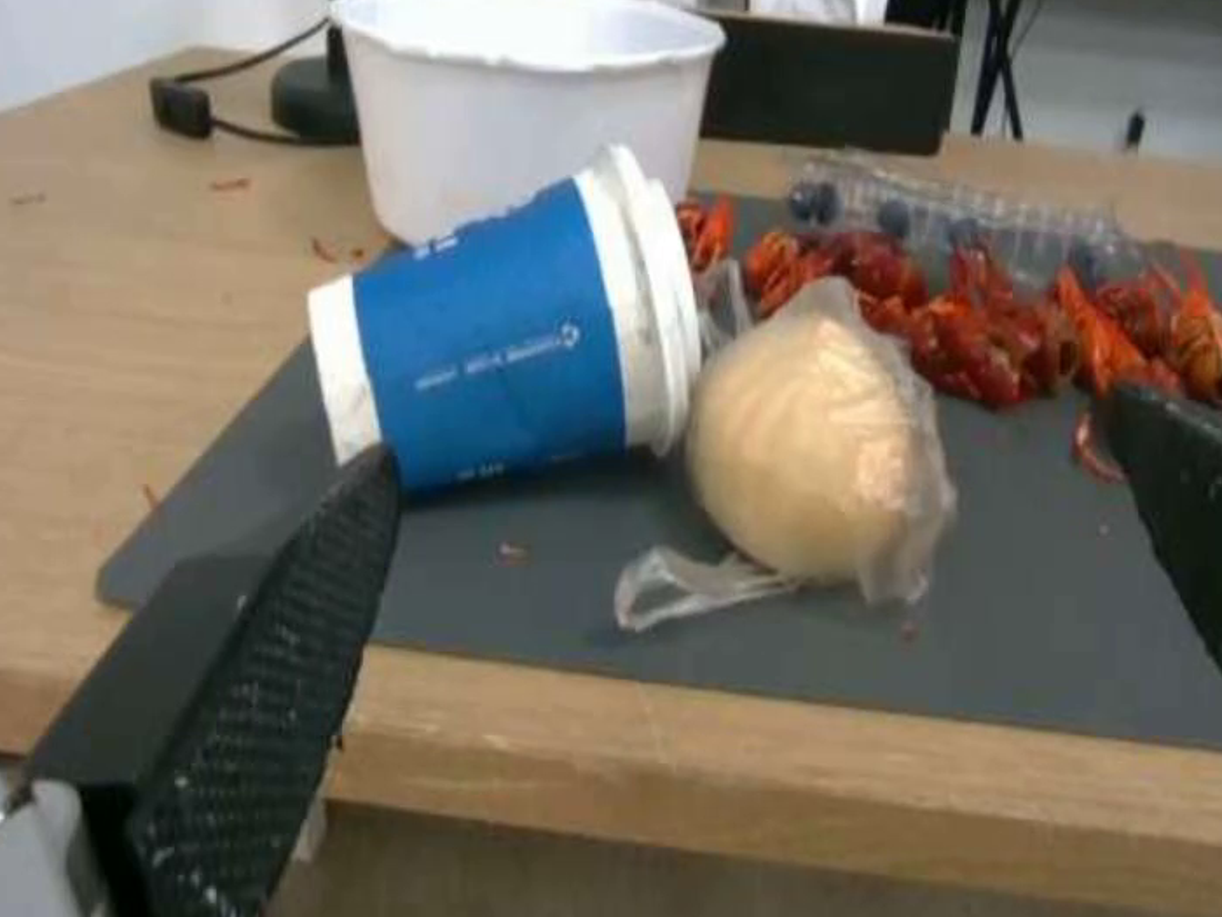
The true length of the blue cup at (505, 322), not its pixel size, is 0.125 m.
